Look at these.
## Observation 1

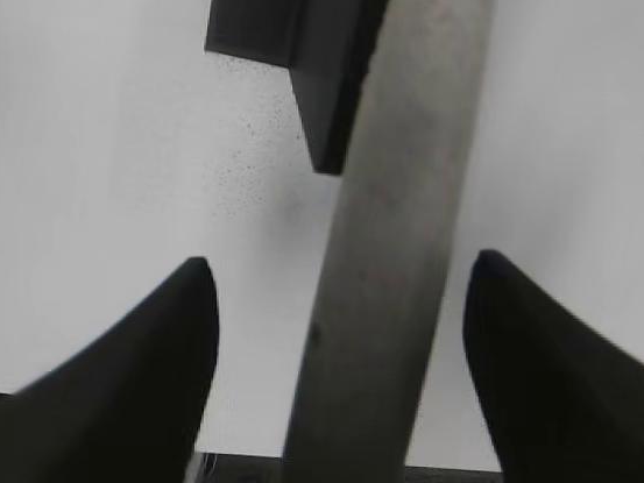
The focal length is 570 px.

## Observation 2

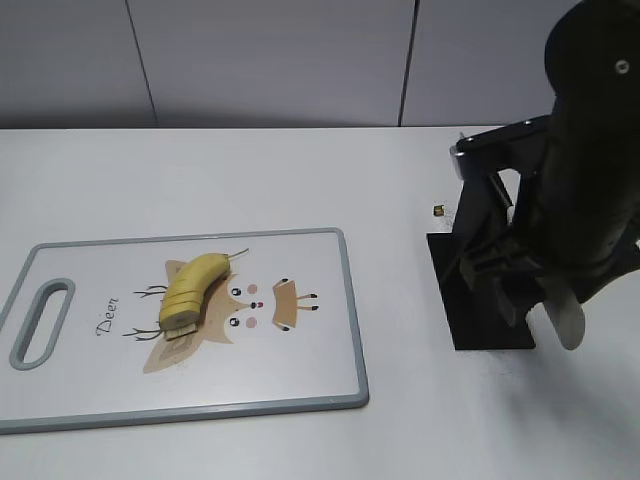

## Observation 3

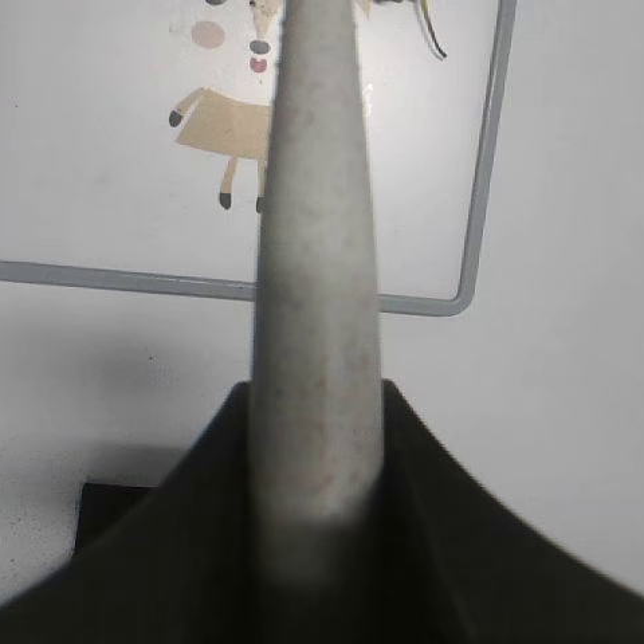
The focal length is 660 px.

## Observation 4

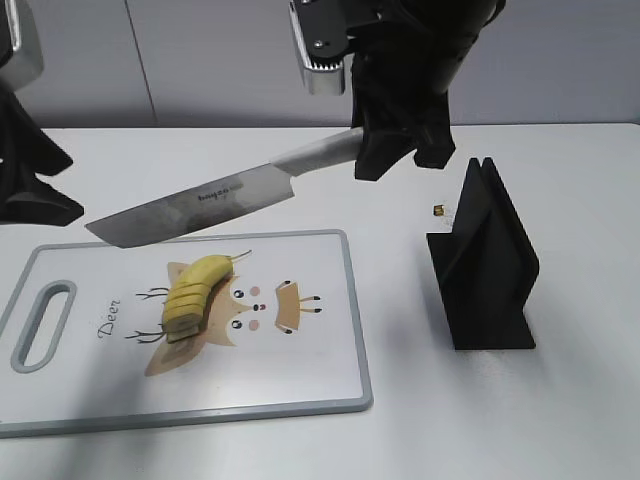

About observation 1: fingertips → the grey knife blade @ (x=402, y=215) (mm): 49
